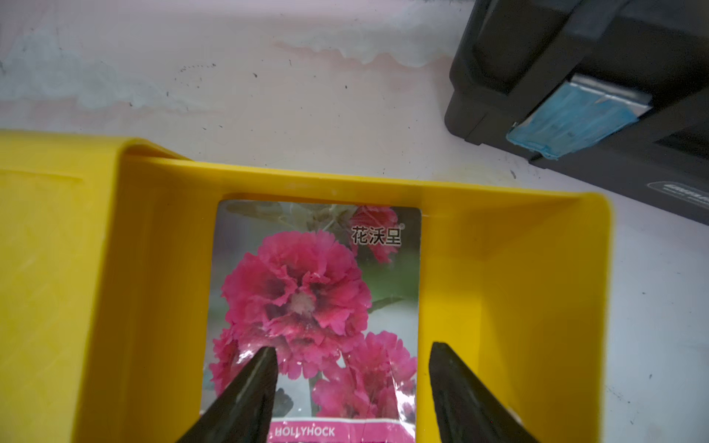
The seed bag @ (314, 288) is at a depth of 12.9 cm.
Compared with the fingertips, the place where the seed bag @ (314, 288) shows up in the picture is higher.
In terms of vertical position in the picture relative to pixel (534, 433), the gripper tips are further up.
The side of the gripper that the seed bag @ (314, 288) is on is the left.
